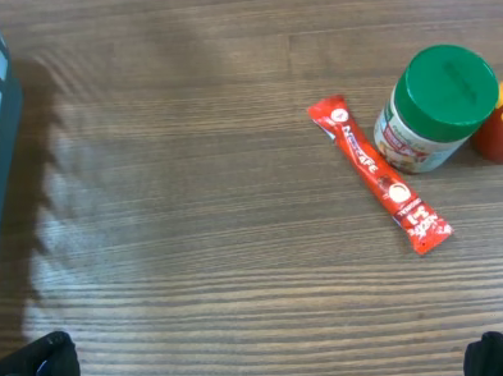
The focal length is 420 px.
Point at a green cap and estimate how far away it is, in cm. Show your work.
Position in the image: (447, 91)
Edges: (417, 132), (475, 54)
Size in the image = √((475 − 417)² + (132 − 54)²) = 97 px
Actual size ≈ 6.7 cm
Depth = focal length × actual size ÷ size in the image = 420 × 6.7 ÷ 97 = 29.0 cm
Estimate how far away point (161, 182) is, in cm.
34.3
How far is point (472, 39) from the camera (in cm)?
39.9
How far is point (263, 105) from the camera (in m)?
0.369
